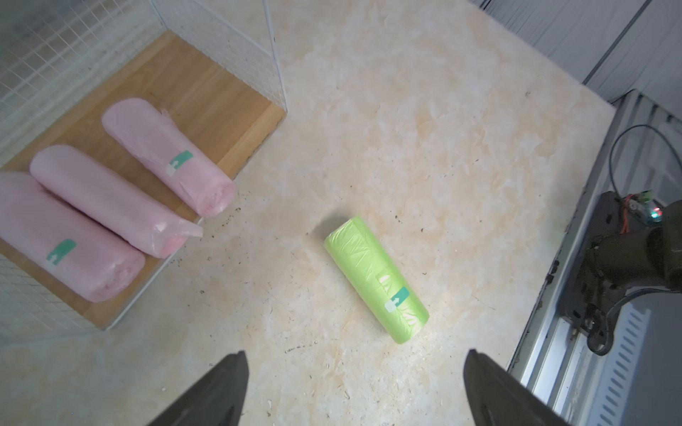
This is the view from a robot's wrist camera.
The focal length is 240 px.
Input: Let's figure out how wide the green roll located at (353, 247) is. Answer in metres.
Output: I'd say 0.047 m.
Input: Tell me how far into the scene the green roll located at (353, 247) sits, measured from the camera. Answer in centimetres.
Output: Around 24.5 cm.
